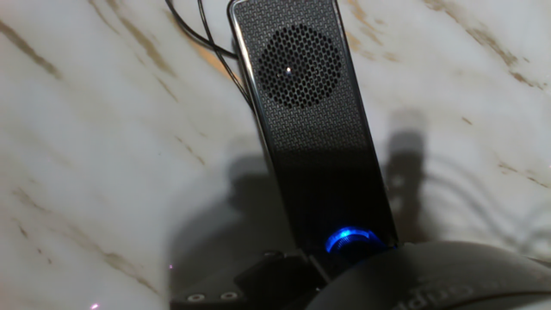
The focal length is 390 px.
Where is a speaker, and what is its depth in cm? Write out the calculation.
Pixel: (295, 59)
Opposite edges: (263, 135), (363, 109)
Size in the image = √((363 - 263)² + (135 - 109)²) = 103 px
Actual size ≈ 5.9 cm
Depth = focal length · actual size / size in the image = 390 · 5.9 / 103 = 22.3 cm
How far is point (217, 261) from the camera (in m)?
0.286
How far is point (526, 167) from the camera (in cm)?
28.3
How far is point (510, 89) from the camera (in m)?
0.276
